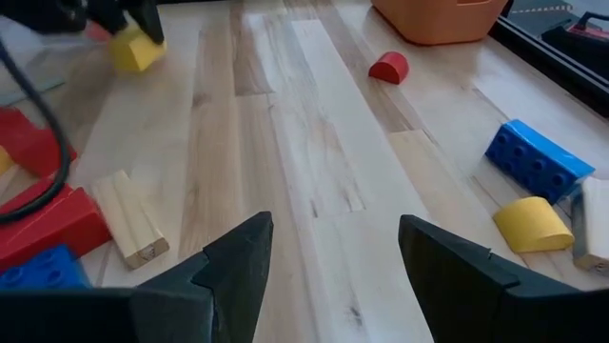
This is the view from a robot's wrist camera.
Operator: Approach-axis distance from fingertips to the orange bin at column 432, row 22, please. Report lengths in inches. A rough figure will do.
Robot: ~13 in
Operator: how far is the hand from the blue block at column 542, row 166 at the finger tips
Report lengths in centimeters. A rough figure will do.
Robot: ~20 cm
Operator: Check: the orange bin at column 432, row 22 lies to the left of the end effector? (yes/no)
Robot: no
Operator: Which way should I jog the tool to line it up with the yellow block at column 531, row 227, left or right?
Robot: right
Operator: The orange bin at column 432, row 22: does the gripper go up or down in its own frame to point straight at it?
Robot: up
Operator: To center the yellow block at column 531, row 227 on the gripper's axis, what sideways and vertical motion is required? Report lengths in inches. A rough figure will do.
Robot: 5 in right; 2 in down
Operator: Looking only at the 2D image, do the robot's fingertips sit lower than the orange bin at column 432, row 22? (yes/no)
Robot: yes
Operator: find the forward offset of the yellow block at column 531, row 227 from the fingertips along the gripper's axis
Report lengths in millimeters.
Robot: ~78 mm
